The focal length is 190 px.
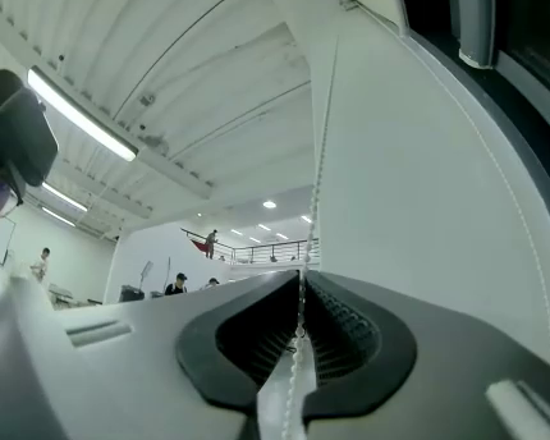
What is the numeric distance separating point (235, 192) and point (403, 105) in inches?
77.27

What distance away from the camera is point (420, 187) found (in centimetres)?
15.6

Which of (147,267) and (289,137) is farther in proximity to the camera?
(147,267)

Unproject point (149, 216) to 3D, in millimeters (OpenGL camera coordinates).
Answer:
(-2232, -15, -3229)

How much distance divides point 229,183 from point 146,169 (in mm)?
1054

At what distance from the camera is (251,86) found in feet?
3.54

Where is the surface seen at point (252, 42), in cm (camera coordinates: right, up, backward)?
(-16.4, 96.0, -79.8)

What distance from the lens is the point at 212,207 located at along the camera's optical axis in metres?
2.33

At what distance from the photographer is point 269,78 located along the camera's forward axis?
1.01 meters

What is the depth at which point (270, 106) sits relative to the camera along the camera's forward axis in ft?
3.99

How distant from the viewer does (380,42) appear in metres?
0.24

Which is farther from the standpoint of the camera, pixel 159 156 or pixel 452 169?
pixel 159 156

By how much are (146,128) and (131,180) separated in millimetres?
1244

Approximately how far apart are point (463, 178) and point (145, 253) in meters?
5.12

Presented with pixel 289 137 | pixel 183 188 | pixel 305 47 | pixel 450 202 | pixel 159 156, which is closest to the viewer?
pixel 450 202

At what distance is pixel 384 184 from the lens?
181 millimetres

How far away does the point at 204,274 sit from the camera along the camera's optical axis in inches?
192.92

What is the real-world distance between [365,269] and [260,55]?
1220 millimetres

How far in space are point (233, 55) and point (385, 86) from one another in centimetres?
109.3

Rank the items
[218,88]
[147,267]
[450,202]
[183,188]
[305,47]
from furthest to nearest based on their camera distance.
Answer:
1. [147,267]
2. [183,188]
3. [218,88]
4. [305,47]
5. [450,202]

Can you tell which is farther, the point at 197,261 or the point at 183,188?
the point at 197,261

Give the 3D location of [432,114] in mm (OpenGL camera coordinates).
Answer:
(186, 119, -158)

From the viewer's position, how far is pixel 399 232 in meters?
0.16
